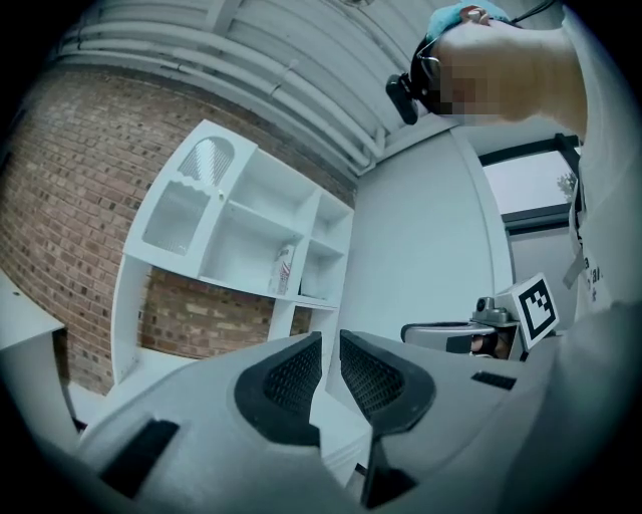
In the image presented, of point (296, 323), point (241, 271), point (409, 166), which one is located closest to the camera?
point (241, 271)

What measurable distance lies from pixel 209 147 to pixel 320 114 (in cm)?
92.5

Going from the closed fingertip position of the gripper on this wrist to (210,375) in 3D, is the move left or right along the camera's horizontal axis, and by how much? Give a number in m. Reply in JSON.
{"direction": "left", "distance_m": 0.058}

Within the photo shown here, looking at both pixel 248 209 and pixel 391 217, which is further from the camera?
pixel 391 217

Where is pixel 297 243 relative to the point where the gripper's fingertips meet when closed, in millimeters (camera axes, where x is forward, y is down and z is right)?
(667, -121, -144)

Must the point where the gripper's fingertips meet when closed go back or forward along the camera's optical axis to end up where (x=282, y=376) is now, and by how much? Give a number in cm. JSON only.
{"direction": "back", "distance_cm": 4.5}

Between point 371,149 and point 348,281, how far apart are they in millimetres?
1102

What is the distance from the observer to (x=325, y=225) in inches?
44.25

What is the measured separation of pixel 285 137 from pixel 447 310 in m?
1.657

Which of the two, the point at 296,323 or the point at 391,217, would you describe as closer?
the point at 296,323

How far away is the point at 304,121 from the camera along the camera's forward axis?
0.959m

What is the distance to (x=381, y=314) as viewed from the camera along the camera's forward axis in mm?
931

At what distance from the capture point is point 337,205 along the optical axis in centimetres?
93.1

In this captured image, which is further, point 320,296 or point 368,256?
point 368,256

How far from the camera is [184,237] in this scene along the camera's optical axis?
0.414 meters

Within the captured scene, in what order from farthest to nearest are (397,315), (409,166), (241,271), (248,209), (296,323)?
(409,166)
(296,323)
(397,315)
(241,271)
(248,209)

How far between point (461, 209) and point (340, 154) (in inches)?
40.88

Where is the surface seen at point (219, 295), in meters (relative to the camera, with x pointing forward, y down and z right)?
(0.712, 0.211, -0.561)

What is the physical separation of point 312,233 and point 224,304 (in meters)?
0.707

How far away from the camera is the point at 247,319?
787 millimetres

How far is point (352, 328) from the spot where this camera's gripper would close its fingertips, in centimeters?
108.4

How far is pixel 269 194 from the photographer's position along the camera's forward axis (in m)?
0.875

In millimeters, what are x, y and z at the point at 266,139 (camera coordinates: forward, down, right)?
(948, -893, -436)

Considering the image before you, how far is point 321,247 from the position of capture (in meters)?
0.846

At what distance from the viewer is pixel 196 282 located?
0.646m

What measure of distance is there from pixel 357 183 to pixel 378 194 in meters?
0.392

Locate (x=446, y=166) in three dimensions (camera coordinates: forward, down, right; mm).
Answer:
(827, -655, 890)
